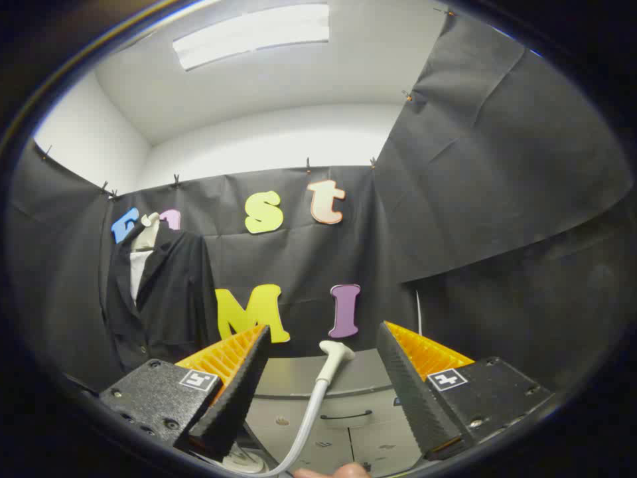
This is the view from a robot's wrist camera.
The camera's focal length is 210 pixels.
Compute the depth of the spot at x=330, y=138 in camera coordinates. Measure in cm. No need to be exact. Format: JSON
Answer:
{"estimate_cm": 171}
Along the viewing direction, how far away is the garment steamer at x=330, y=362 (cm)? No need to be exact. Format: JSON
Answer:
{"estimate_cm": 44}
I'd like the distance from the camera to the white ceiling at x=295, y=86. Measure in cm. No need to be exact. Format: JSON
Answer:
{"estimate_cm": 160}
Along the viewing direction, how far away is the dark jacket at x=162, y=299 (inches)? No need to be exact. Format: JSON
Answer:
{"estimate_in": 18}
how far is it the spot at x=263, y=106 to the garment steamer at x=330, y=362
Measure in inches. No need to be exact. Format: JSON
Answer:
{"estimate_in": 98}
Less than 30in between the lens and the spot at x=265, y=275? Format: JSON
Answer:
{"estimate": false}
